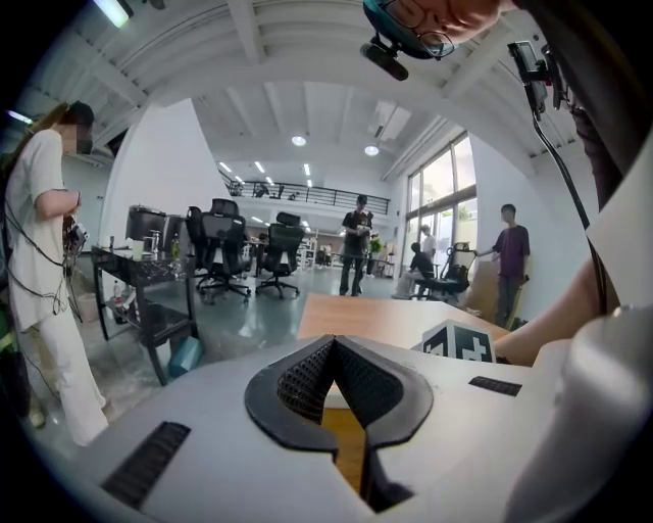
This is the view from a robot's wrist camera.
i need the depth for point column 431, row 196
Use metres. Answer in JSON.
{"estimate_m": 4.17}
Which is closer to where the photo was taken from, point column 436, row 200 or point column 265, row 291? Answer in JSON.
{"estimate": "point column 265, row 291"}
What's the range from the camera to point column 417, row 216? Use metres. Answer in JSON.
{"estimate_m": 4.74}
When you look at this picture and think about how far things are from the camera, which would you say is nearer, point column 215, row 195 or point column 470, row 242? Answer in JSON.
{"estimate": "point column 470, row 242"}
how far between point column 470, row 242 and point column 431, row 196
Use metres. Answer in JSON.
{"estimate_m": 2.15}
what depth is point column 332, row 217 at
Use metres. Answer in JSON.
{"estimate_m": 5.94}
